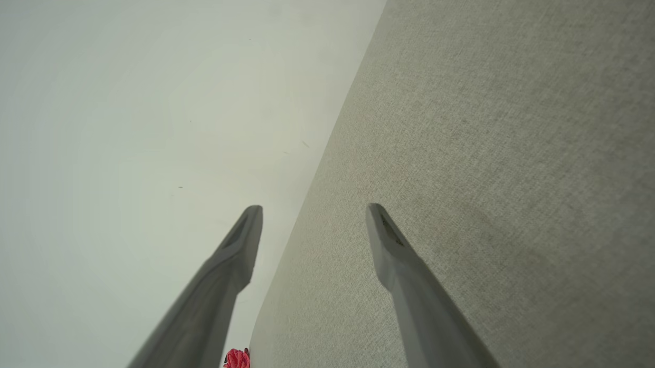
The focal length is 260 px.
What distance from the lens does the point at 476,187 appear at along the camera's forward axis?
146 millimetres

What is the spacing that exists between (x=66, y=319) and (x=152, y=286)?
0.339 m

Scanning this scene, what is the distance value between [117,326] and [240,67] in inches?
36.84

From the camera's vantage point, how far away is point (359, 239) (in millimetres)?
237

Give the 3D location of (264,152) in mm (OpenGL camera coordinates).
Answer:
(-146, 72, -609)

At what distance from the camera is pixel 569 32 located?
122 mm

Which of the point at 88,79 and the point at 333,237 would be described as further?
the point at 88,79

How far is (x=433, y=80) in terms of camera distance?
202 millimetres

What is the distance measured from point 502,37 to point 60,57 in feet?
2.264

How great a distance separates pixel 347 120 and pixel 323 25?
26.0 cm

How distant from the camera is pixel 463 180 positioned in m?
0.154

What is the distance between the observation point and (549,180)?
0.115m

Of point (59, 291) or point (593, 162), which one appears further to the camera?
point (59, 291)

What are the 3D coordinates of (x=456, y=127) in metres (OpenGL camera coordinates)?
(0.082, 0.036, -0.169)

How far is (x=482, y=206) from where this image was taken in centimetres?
14.0

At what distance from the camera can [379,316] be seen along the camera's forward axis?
0.189 m

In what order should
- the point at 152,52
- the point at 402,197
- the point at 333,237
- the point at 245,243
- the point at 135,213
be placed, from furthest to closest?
1. the point at 135,213
2. the point at 152,52
3. the point at 333,237
4. the point at 402,197
5. the point at 245,243

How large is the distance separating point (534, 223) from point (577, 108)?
53mm

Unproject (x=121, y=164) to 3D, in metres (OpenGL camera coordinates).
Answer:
(-0.463, 0.045, -0.572)

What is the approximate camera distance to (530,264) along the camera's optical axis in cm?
11.3

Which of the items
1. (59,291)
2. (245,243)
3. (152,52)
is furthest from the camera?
(59,291)

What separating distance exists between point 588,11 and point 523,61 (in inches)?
1.20

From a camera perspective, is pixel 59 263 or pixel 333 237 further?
pixel 59 263
